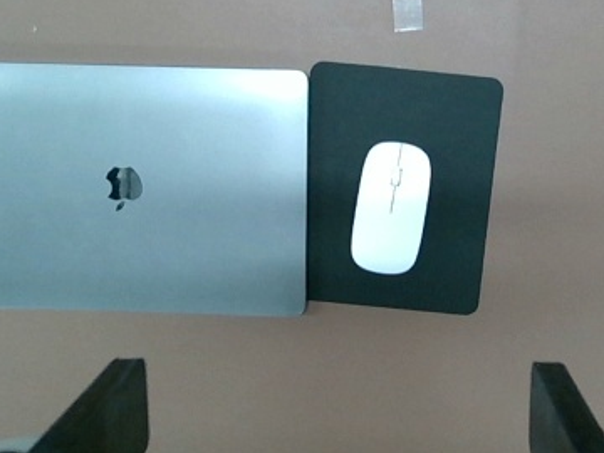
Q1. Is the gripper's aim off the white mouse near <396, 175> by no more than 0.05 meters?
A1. yes

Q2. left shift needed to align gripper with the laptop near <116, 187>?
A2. yes

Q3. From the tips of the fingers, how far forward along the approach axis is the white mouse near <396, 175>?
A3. I'd say 0.375 meters.

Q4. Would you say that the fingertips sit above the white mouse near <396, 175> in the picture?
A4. No.

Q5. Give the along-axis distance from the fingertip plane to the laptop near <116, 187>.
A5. Estimated 0.375 meters.

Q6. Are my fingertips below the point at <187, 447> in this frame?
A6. No.

